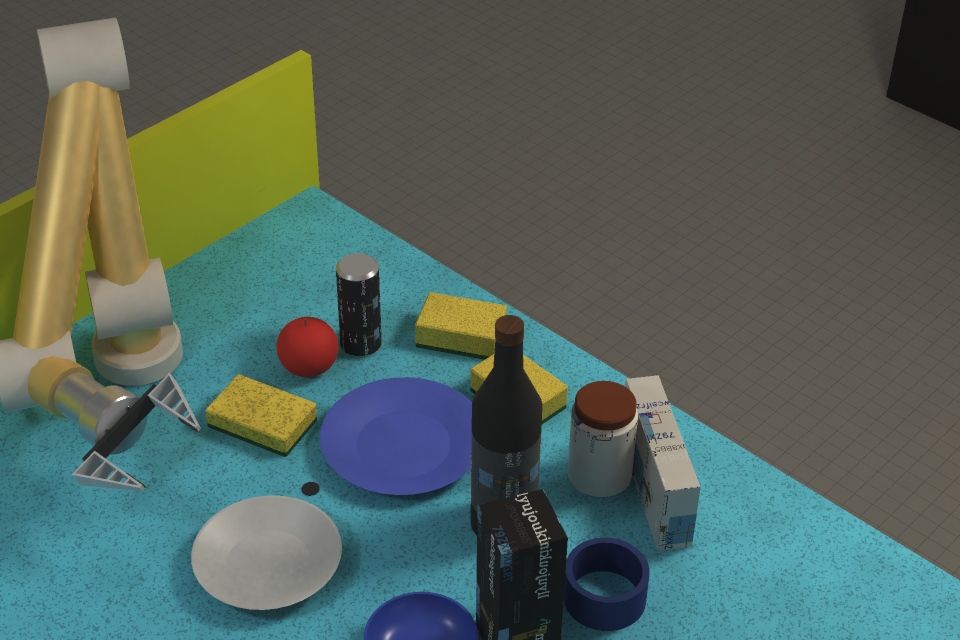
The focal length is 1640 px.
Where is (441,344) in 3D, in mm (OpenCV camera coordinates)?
(-49, 31, 2097)

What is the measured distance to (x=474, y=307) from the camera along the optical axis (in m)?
2.112

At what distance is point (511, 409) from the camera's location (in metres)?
1.732

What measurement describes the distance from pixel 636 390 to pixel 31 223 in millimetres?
733

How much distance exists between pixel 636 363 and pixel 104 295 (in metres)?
1.537

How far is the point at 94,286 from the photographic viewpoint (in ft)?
6.502

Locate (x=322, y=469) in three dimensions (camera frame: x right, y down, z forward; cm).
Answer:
(-18.7, 17.7, 194.9)

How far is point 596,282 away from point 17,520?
1817 mm

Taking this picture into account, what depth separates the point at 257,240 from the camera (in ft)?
7.466

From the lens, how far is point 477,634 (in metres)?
1.733

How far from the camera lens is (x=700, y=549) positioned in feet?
6.107

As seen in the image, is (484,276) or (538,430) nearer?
(538,430)

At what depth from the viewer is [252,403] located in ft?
6.527

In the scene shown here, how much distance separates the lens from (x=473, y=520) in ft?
6.122

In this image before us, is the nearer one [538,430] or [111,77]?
[538,430]

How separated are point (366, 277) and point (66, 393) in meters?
0.385

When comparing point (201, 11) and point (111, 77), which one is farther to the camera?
point (201, 11)

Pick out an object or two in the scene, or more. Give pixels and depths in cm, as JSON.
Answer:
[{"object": "box", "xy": [663, 468], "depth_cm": 181.8}, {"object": "sponge", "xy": [458, 325], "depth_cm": 208.6}]
